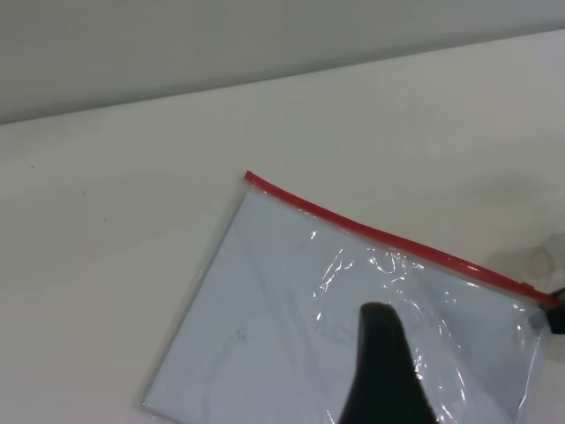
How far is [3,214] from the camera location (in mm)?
474

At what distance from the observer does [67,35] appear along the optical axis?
504mm

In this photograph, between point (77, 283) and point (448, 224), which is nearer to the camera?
point (77, 283)

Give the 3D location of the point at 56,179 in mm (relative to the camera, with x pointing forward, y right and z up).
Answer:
(501, -214, 36)

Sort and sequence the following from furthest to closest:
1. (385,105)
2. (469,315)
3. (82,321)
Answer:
(385,105), (469,315), (82,321)

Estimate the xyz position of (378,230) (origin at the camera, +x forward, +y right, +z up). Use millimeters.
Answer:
(548, 91, -13)

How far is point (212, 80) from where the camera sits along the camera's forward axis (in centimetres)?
62.1

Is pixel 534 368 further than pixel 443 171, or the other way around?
pixel 443 171

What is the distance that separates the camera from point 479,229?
580mm

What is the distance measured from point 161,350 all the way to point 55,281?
107mm

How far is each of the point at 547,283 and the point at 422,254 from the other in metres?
0.138

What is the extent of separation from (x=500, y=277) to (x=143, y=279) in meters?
0.348

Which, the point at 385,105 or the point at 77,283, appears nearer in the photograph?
the point at 77,283

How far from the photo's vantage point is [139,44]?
1.774 feet

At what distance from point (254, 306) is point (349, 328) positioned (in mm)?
88

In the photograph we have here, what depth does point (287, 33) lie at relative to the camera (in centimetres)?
59.5

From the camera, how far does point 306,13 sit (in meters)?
0.580

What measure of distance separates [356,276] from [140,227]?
0.207 m

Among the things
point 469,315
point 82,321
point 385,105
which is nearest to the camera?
point 82,321

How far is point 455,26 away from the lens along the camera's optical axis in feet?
2.273

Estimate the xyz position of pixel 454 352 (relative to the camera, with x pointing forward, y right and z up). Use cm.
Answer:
(50.2, 15.2, -12.3)

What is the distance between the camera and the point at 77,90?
1.855ft

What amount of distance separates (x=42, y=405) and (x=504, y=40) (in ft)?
2.287
